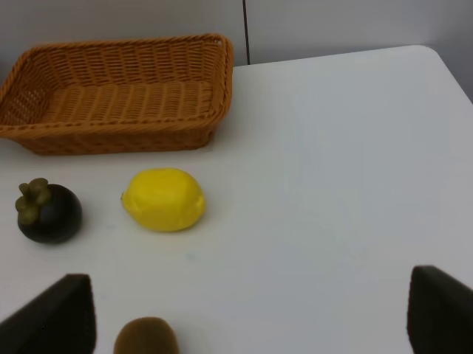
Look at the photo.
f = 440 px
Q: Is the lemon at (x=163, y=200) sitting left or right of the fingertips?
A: left
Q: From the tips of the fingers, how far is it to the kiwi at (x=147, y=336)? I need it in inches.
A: ~10.0in
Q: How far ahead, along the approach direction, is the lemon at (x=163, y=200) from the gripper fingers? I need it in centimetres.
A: ~29.6cm
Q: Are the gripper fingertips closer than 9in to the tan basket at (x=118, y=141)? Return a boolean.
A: false
